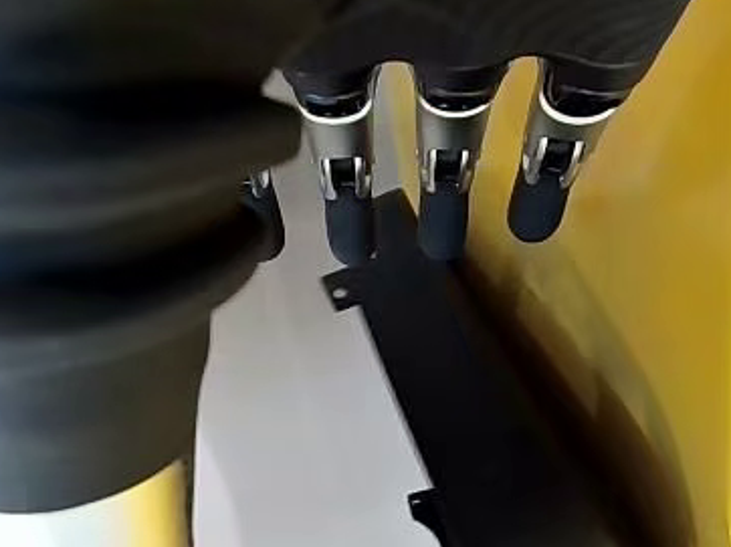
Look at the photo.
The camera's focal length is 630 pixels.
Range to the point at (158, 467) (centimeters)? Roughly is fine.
Depth: 7cm.
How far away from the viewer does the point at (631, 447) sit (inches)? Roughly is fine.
The camera is 7in from the point at (631, 447).
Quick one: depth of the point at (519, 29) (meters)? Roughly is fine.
Approximately 0.08m.
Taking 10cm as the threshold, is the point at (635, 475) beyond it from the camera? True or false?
true
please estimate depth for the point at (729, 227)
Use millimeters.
Maybe 131mm.
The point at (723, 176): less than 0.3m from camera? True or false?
true
